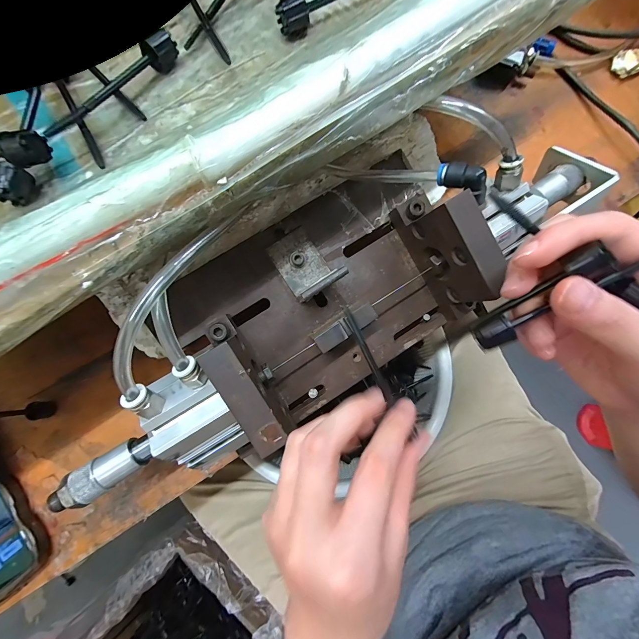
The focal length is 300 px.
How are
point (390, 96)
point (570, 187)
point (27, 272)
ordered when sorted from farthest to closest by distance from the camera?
point (570, 187) → point (390, 96) → point (27, 272)

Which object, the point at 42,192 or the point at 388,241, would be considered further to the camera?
the point at 388,241

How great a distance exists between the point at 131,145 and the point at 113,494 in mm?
266

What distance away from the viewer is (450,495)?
34.8 centimetres

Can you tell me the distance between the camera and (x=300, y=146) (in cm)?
16.2

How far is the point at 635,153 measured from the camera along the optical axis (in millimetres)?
312

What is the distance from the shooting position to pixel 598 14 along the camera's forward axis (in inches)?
14.17

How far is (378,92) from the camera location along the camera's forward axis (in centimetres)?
16.6

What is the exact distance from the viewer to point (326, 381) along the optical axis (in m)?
0.248

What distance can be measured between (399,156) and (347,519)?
0.259 metres

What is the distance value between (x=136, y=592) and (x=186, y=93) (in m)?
0.661

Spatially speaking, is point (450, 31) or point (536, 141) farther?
point (536, 141)

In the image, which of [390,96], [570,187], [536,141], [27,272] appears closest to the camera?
[27,272]

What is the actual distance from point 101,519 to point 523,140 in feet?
1.790

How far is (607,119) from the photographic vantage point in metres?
0.319

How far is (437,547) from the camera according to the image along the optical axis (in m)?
0.291

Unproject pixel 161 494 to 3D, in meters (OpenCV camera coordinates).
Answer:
(-0.134, 0.149, 0.250)

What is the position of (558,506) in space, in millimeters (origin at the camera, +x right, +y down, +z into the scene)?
(264, 206, 322)

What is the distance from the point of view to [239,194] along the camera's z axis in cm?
16.2

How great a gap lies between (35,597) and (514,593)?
1.293m

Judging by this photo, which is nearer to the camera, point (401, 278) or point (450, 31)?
point (450, 31)

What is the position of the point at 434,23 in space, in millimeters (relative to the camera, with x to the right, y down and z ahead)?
(63, -161, 165)

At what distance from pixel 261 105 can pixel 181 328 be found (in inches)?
6.09
